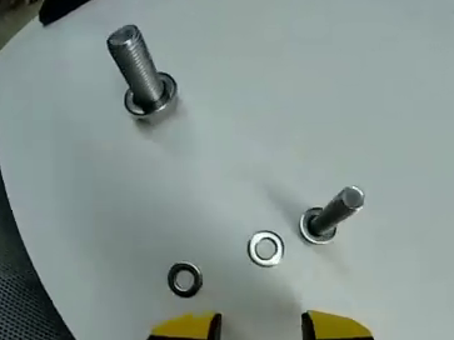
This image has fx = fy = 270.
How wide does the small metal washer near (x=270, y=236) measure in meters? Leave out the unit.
0.019
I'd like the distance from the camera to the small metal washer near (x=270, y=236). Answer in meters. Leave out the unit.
0.142
